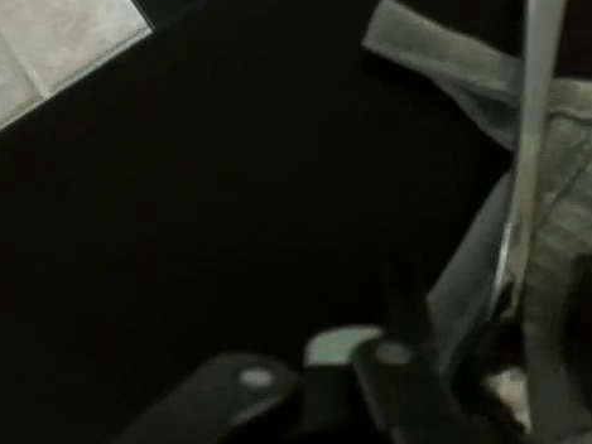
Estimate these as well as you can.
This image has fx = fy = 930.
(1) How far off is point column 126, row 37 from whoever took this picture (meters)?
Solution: Roughly 0.922 meters.
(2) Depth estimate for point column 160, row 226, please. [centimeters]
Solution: Approximately 18.1 centimeters.
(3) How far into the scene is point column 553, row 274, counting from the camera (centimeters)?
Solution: 16.9 centimeters from the camera.
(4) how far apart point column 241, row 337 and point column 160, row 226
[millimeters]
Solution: approx 27 millimeters
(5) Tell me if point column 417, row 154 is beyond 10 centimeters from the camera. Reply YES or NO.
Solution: YES
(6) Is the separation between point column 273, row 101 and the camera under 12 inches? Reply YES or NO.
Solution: YES
